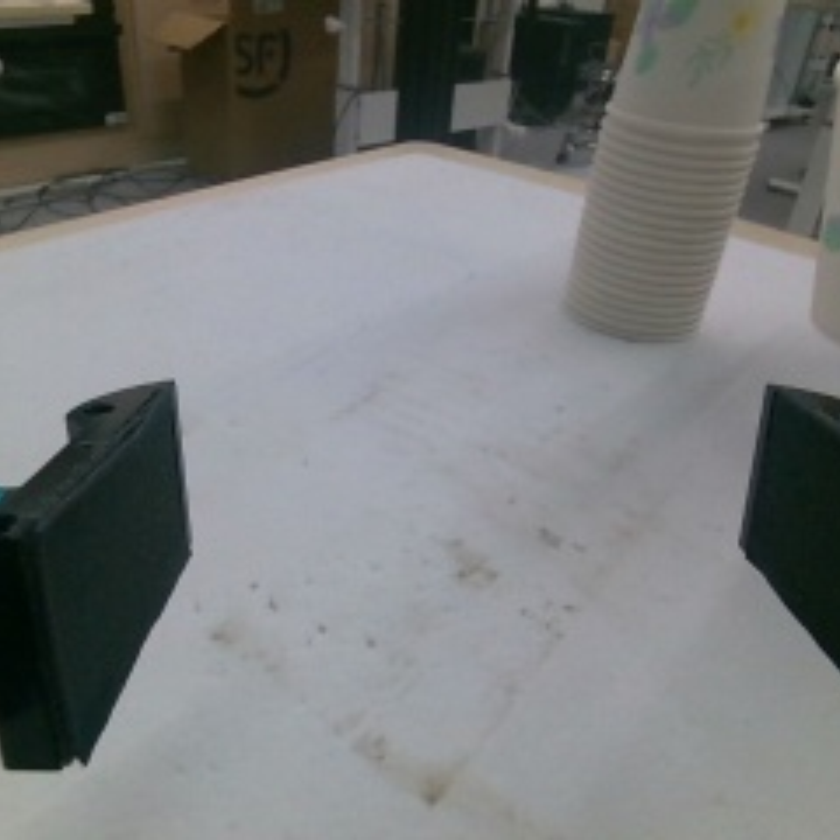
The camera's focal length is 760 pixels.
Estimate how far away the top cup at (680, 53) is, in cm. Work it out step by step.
Physical size ≈ 5.9 cm
Opposite edges: (630, 44), (768, 69)
Size in the image = √((768 - 630)² + (69 - 44)²) = 140 px
Distance from the camera = focal length · physical size / size in the image = 760 · 5.9 / 140 = 32.0 cm
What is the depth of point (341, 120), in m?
2.303
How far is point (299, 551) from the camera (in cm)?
23.5
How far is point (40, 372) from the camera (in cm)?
31.2
